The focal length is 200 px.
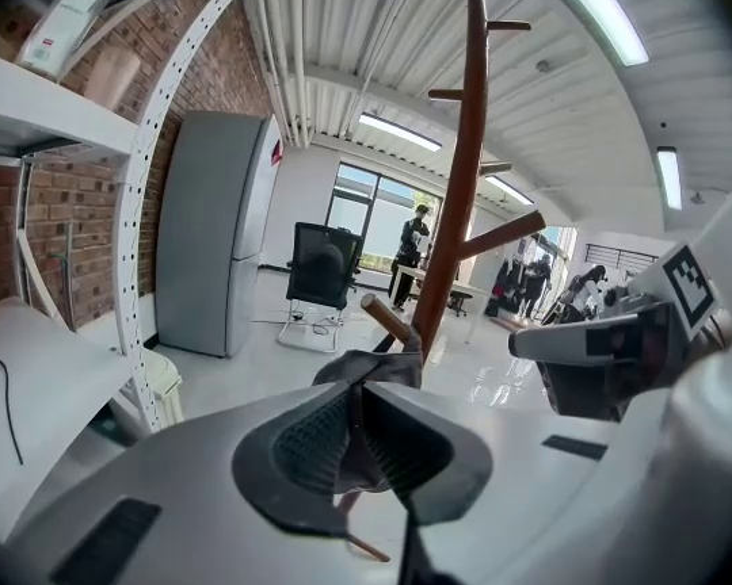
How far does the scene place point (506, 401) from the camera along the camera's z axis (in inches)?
58.24

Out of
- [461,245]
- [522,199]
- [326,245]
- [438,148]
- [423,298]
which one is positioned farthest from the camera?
[522,199]

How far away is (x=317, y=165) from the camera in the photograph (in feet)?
11.63

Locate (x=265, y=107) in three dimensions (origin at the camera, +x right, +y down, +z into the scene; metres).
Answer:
(-1.228, -2.288, 1.799)

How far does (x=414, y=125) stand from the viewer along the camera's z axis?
2.46 m

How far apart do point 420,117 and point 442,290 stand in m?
2.87

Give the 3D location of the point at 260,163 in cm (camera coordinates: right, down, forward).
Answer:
(-57.1, -70.9, 91.7)

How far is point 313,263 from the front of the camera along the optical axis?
1.46 meters

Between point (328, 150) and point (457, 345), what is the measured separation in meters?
4.13

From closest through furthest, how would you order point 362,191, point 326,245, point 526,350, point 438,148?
point 526,350 → point 326,245 → point 438,148 → point 362,191

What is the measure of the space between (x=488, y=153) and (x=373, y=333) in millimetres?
2899

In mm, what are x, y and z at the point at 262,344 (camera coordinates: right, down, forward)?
(-788, 406, 1433)

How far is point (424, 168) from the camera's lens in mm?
3862

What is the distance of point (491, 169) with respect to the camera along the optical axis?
0.694ft

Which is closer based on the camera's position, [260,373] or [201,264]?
[201,264]

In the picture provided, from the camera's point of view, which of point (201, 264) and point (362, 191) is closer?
point (201, 264)

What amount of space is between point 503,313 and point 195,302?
6.10 metres

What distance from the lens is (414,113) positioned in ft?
6.39

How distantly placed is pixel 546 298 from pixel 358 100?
5457 millimetres

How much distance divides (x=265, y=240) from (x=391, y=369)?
4151 millimetres

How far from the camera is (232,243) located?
0.96 m

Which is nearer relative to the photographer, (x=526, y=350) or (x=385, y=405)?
(x=385, y=405)

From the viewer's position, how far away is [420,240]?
305.0 cm
